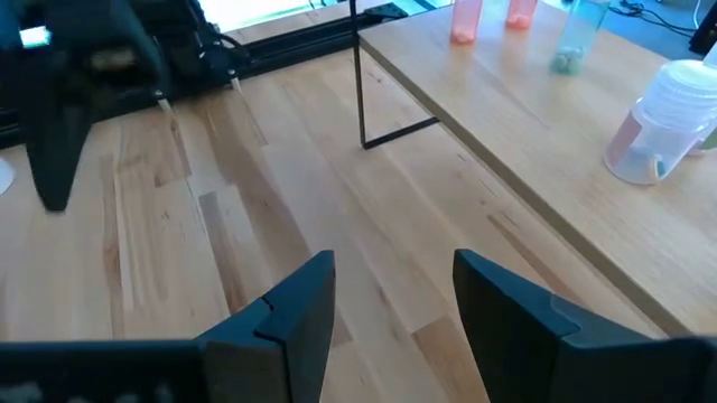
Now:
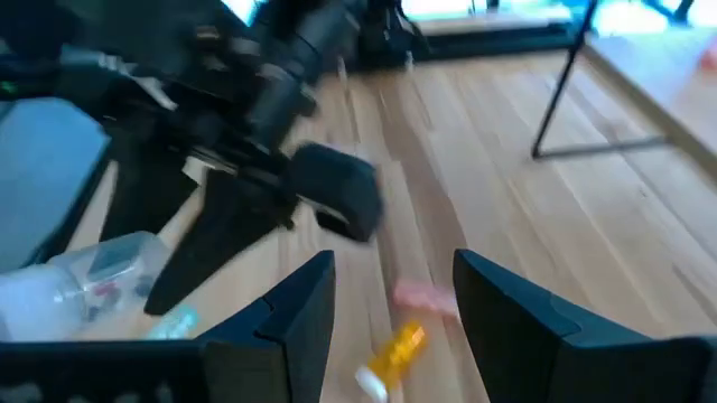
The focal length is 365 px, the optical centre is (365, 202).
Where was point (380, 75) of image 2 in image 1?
[207, 99]
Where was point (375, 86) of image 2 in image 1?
[204, 112]
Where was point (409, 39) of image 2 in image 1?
[228, 56]
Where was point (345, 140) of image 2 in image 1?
[175, 176]
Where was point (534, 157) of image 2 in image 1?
[366, 146]
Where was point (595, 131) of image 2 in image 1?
[418, 108]
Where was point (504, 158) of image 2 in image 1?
[338, 155]
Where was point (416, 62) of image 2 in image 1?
[241, 77]
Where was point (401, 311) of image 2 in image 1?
hidden
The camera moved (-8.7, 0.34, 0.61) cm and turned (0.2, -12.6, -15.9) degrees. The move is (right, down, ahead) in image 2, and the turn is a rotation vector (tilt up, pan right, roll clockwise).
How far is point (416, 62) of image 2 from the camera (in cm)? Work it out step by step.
In image 1: (241, 77)
Lens distortion: small
Without the rotation = (241, 77) rotated by (-0.2, 12.6, 15.9) degrees = (361, 66)
Disparity in x = 361 − 416 = -55 px
Pixels from centre = 361 − 365 = -4 px
Depth = (focal length × move right − pixels from centre × move ahead) ÷ disparity = (365 × (-8.7) − (-4) × 0.61) ÷ (-55) = (-3175.5 − (-2.44)) ÷ (-55) = -3173.06 ÷ (-55) = 57.7 cm
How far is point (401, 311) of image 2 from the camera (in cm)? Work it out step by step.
In image 1: hidden, so can't triangulate
Estimated depth ≈ 31.3 cm
